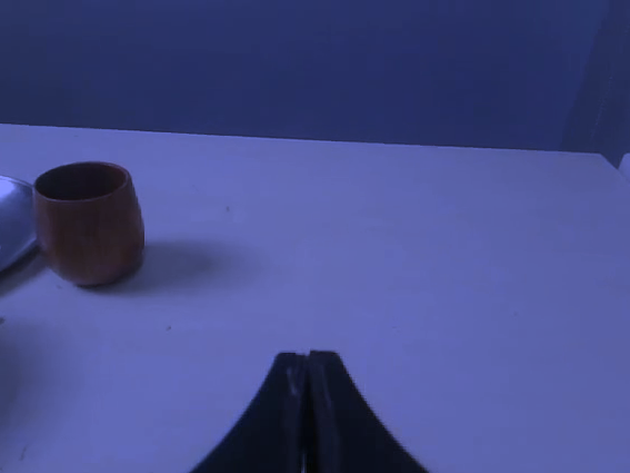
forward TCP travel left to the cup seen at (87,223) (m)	0.26
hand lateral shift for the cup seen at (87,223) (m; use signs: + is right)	-0.15
